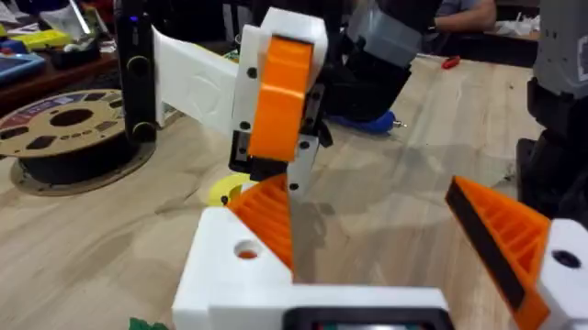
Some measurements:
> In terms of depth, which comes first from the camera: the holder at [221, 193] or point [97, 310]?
Point [97, 310] is the nearer one.
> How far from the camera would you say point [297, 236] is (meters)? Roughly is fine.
I'd say 0.38 m.
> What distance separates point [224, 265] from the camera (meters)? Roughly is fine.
I'd say 0.12 m.
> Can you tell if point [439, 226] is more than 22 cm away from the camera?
Yes
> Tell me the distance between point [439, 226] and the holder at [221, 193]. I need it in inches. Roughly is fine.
Best guess: 10 in.
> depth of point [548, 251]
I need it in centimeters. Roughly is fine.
Looks like 14 cm.
